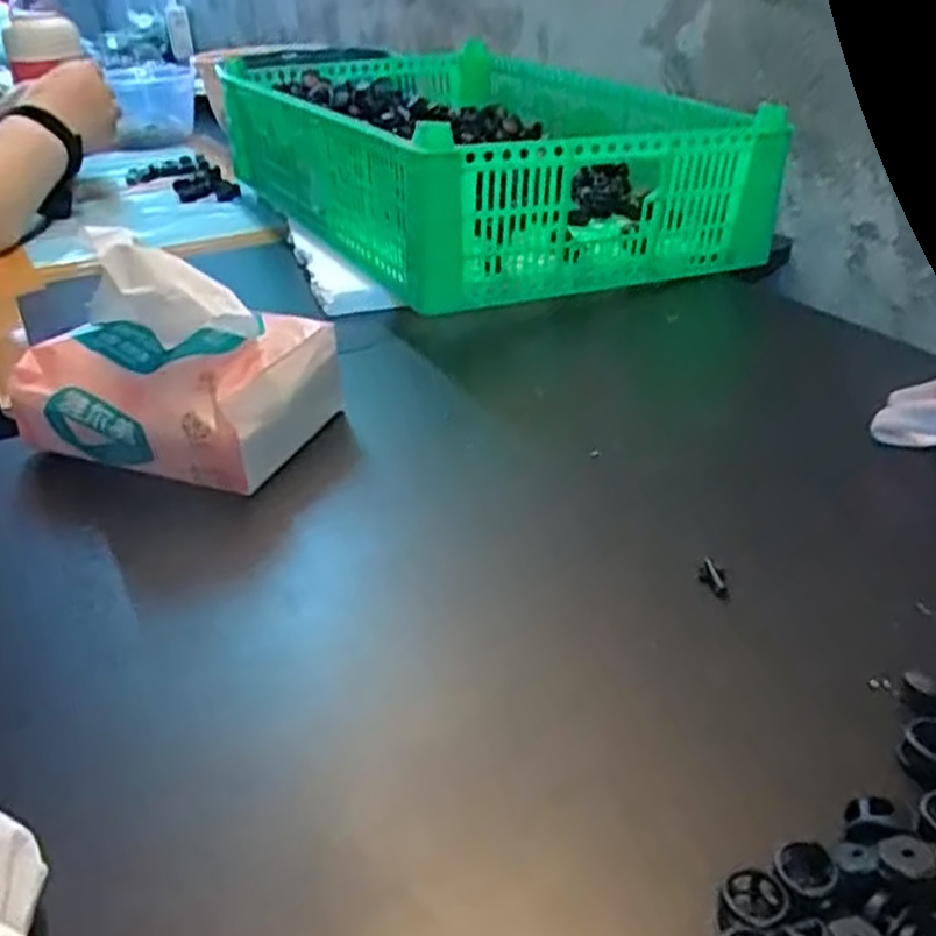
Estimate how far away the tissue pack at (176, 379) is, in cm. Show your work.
Edge pixels: (44, 340), (297, 453)
Actual span ≈ 13.7 cm
Span in the image = √((297 − 44)² + (453 − 340)²) = 277 px
Focal length ≈ 890 px
Depth = focal length × actual span ÷ span in the image = 890 × 13.7 ÷ 277 = 44.0 cm
